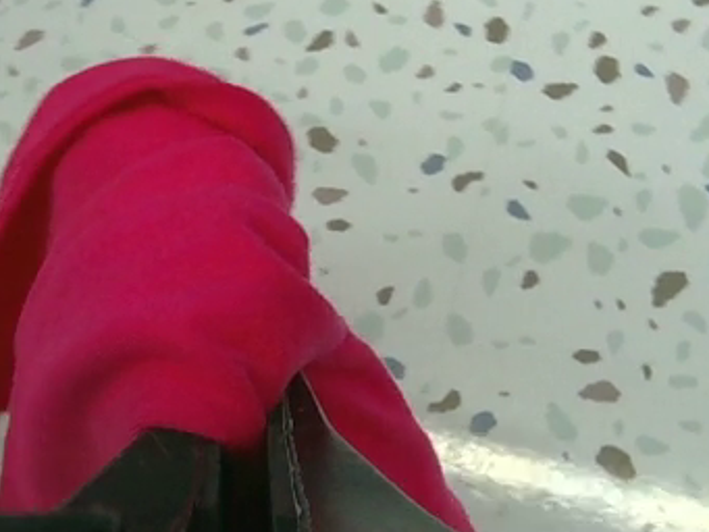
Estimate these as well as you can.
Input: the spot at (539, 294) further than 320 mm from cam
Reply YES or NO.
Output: YES
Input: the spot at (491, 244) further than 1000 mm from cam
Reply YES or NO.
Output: NO
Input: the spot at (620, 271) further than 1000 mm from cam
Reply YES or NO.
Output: NO
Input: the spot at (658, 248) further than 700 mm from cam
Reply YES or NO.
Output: NO
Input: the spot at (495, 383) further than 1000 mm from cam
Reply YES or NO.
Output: NO
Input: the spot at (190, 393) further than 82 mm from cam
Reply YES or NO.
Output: YES
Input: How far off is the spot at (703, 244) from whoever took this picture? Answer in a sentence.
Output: From the lens, the spot at (703, 244) is about 480 mm away.
